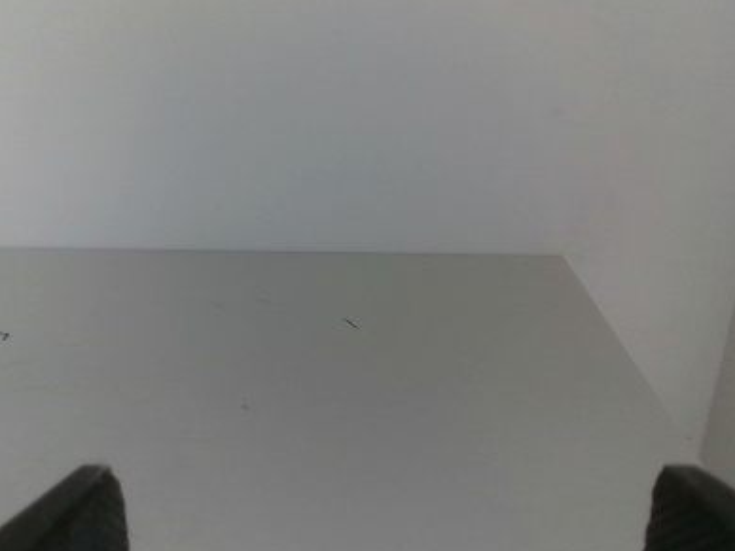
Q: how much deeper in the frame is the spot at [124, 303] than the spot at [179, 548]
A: 19.8 cm
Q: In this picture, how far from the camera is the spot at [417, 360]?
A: 51.4 cm
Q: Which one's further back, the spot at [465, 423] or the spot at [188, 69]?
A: The spot at [188, 69]
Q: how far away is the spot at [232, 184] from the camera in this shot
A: 64.3 cm
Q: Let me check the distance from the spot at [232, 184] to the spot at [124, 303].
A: 13.4 cm
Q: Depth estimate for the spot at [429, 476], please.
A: 41.5 cm
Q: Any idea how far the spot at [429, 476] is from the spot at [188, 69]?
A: 34.6 cm
